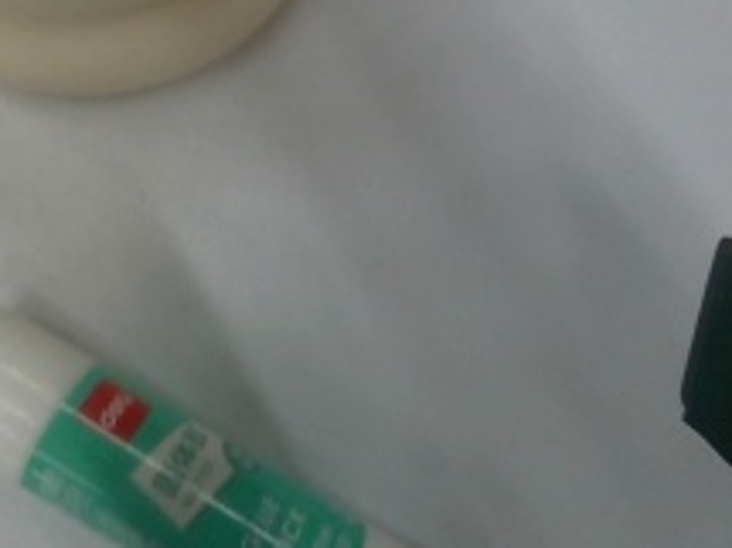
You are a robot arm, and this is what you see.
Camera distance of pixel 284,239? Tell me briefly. 0.159 m, roughly.
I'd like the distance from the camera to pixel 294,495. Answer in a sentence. That's 0.132 m.
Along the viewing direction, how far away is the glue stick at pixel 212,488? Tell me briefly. Estimated at 0.125 m.
